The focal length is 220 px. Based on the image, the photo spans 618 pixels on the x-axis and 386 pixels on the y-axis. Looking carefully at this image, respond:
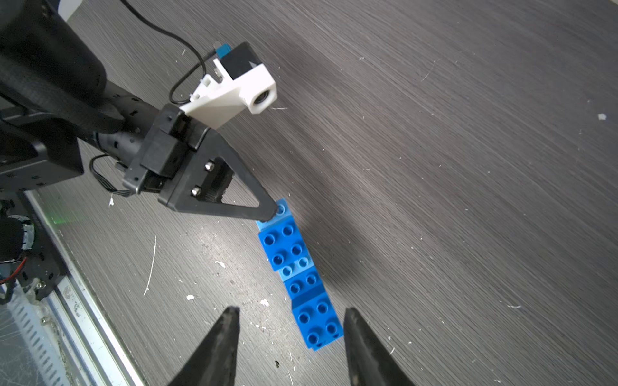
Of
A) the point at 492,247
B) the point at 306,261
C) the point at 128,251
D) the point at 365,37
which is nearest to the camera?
the point at 306,261

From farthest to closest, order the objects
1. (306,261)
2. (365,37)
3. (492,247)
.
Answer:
(365,37) → (492,247) → (306,261)

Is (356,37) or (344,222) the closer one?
(344,222)

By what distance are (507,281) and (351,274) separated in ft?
0.531

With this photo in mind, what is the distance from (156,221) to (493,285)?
0.426 m

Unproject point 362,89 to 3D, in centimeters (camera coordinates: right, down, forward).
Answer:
(8.0, -12.7, 28.3)

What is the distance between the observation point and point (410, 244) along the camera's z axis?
25.0cm

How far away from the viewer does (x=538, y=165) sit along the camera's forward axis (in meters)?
0.238

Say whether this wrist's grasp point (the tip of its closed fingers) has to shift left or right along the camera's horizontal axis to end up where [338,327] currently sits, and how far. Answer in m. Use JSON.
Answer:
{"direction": "right", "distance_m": 0.028}

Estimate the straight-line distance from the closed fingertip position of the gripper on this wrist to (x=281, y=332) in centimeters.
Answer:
20.2

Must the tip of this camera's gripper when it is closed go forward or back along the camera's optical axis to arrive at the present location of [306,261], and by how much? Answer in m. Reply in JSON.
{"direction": "forward", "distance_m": 0.082}

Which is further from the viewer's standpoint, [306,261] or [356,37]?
[356,37]

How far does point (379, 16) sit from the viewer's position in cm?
29.1

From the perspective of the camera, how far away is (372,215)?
0.262 metres

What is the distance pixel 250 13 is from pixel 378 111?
24.0cm

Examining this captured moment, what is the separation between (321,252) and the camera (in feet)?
0.877

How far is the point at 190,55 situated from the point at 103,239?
11.63 inches

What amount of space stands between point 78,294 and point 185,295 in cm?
18.1

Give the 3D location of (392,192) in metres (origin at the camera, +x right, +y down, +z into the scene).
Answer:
(0.109, -0.002, 0.261)

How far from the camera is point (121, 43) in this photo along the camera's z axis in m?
0.364

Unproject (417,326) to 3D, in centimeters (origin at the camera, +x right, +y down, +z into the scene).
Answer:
(12.9, 13.7, 23.9)

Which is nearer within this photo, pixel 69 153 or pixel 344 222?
pixel 69 153

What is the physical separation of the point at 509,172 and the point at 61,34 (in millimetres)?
395

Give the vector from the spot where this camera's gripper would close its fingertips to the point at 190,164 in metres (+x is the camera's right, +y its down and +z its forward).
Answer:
(-0.085, -0.072, 0.071)

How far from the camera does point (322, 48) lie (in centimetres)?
30.0

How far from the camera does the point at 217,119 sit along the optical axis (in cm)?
20.5

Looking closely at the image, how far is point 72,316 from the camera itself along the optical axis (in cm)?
32.1
